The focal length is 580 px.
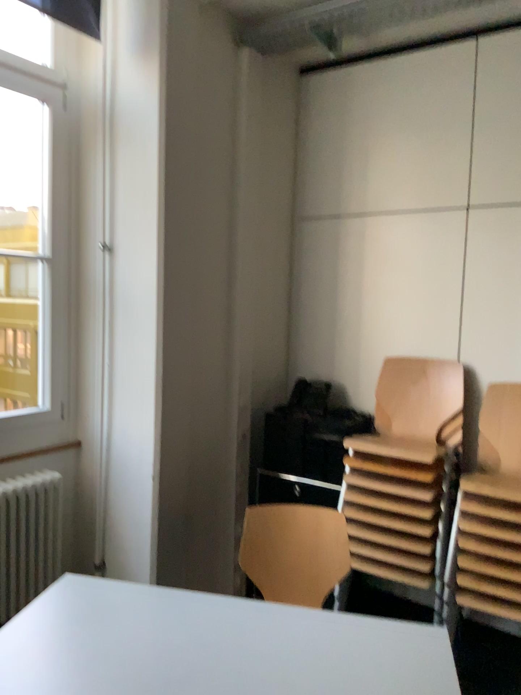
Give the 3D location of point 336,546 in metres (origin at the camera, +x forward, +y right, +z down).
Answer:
(2.31, 0.31, 0.82)

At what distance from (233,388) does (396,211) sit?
129 cm

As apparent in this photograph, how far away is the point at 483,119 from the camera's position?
9.26 ft

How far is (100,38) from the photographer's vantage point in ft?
9.26

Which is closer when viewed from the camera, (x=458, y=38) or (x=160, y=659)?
(x=160, y=659)

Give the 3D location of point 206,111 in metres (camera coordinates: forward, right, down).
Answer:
(2.82, -0.26, -1.12)

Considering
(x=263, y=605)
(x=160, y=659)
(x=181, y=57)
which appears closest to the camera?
(x=160, y=659)

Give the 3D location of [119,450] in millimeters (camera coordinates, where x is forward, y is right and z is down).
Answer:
(2793, -677, 535)

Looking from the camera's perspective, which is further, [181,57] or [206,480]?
[206,480]

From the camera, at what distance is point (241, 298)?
3141 mm

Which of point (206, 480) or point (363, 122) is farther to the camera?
point (363, 122)

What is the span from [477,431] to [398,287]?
84 centimetres

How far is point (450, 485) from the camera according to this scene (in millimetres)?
2561

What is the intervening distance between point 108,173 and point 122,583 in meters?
1.87

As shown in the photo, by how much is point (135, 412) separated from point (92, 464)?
0.42m

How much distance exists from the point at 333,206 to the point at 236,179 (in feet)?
2.04

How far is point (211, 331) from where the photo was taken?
2.95 m

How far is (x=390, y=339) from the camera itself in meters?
3.14

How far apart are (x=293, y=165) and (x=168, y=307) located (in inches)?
53.0

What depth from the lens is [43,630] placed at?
5.23 ft

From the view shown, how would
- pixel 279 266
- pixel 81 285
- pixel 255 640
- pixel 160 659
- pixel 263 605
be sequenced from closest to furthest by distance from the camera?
pixel 160 659 < pixel 255 640 < pixel 263 605 < pixel 81 285 < pixel 279 266

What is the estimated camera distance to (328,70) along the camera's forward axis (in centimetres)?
331

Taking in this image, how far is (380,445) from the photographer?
113 inches
